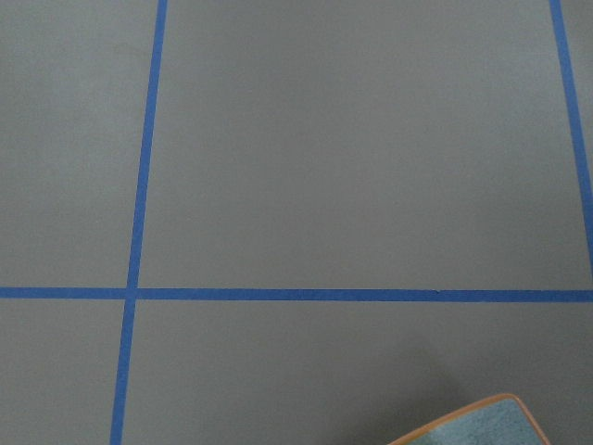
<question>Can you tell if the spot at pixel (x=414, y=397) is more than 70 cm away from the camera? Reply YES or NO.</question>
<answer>NO</answer>
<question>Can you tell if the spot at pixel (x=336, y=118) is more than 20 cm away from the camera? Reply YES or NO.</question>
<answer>YES</answer>
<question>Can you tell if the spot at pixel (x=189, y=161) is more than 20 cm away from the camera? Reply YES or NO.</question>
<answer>YES</answer>
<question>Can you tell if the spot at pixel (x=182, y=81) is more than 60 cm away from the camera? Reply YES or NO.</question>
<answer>NO</answer>
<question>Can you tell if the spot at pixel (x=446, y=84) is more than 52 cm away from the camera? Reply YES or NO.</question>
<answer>NO</answer>
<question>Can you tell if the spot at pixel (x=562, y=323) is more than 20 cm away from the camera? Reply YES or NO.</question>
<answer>YES</answer>
